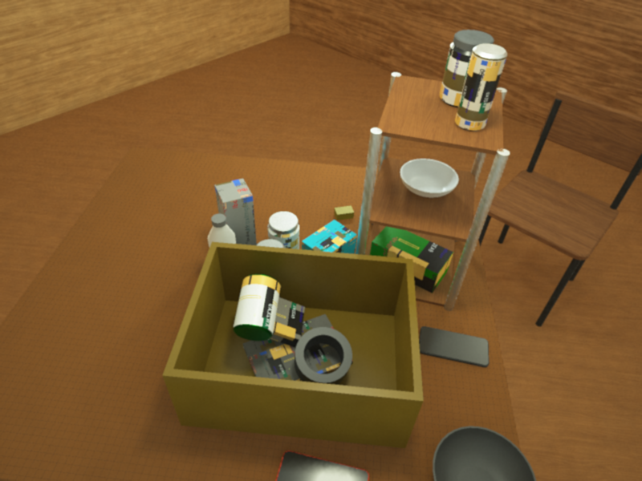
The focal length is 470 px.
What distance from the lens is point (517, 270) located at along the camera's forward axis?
237.2 centimetres

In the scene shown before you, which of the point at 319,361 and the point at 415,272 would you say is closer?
the point at 319,361

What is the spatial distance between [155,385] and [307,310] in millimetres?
340

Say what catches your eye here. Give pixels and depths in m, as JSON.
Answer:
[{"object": "can", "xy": [257, 308], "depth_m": 0.865}, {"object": "box", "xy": [288, 322], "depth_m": 0.949}, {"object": "jar", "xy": [284, 229], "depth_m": 1.080}, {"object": "bowl", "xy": [428, 177], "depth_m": 1.054}]

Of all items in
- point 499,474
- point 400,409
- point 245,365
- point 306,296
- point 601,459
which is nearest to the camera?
point 400,409

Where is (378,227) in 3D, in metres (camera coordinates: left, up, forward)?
(-0.150, 0.035, 1.236)

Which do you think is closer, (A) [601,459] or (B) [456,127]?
(B) [456,127]

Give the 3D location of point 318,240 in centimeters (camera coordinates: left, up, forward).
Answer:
(0.6, 0.1, 99.9)

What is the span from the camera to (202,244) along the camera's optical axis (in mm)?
1179

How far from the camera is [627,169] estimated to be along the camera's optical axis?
1909 millimetres

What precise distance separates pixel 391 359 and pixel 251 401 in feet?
1.052

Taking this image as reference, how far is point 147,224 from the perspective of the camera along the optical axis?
122.5 cm

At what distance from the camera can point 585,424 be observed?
5.892ft

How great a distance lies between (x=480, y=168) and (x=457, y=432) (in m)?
0.567

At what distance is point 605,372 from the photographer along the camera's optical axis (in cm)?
196.4

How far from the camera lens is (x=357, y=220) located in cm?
126.4

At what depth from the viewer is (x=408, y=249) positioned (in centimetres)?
108.2

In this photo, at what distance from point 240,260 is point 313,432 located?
35.6cm
